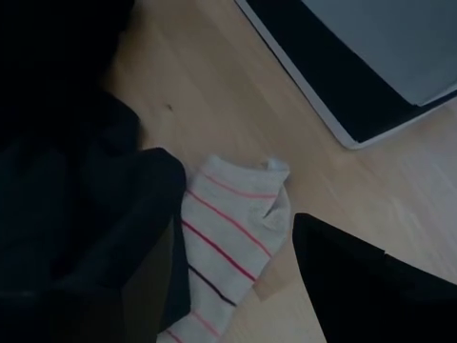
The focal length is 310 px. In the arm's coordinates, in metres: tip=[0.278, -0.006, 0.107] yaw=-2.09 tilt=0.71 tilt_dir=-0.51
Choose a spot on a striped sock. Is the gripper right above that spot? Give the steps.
Striped sock: at (229, 226)
Going straight down, the gripper lands at: (221, 254)
Offset right in the picture: about 0.005 m
Offset up in the picture: about 0.019 m
Picture right, in the arm's axes = (cos(yaw), sin(yaw)) = (cos(-2.09), sin(-2.09)) = (-0.496, -0.868)
Picture up, in the arm's axes = (-sin(yaw), cos(yaw)) = (0.868, -0.496)
Move = offset right * picture right + offset up * picture up = 0.005 * (-0.496, -0.868) + 0.019 * (0.868, -0.496) = (0.014, -0.014) m
New position = tip + move = (0.278, -0.006) + (0.014, -0.014) = (0.292, -0.020) m
Length of the move = sqrt(0.014^2 + (-0.014)^2) = 0.01980 m
Lined up (within 0.02 m)? 0.01980 < 0.02, so yes
